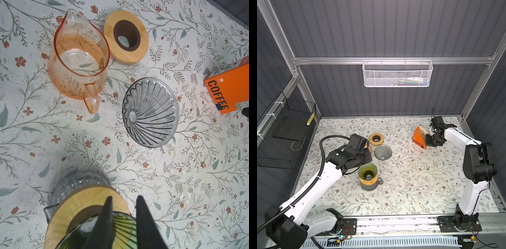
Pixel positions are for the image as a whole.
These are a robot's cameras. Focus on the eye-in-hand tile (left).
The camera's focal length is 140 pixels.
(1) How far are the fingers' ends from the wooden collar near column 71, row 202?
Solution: 9.3 centimeters
